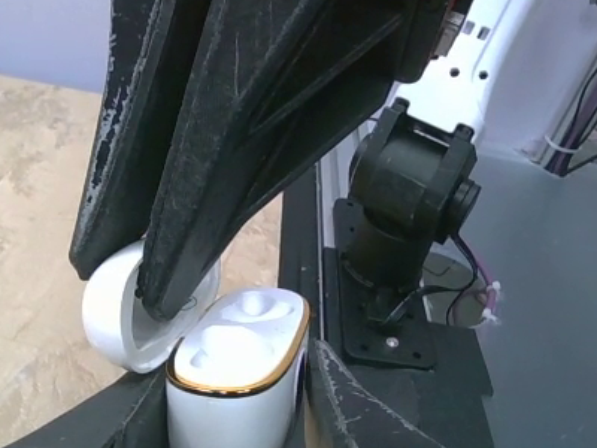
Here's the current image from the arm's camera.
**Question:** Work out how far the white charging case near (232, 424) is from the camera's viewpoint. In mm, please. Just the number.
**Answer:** 101

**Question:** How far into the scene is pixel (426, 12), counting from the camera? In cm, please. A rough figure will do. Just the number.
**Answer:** 12

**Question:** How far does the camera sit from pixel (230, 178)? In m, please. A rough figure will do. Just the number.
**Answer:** 0.11

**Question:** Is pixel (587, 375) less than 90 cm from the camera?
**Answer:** Yep

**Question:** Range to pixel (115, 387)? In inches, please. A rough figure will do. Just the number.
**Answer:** 4

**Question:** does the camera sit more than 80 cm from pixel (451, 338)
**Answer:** Nope

